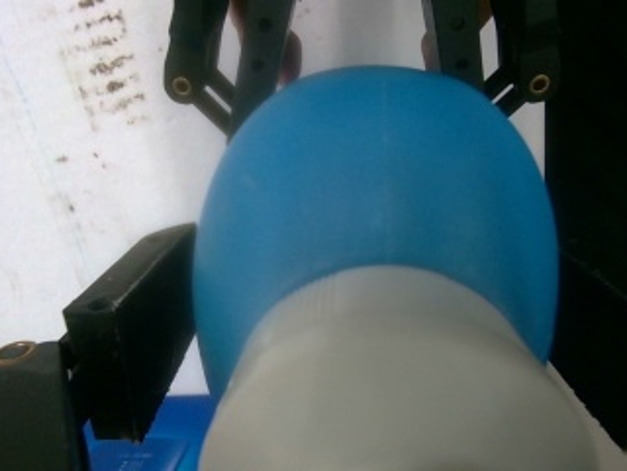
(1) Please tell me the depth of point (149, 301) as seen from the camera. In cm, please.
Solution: Roughly 8.1 cm.
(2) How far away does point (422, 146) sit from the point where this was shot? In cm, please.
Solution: Roughly 7.3 cm.
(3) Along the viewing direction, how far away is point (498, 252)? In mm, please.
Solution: Roughly 71 mm.
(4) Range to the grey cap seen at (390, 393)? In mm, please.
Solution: Roughly 47 mm.
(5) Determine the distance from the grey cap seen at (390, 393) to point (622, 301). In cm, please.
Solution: Roughly 5.1 cm.
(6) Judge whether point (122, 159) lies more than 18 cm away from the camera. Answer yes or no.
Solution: Yes.
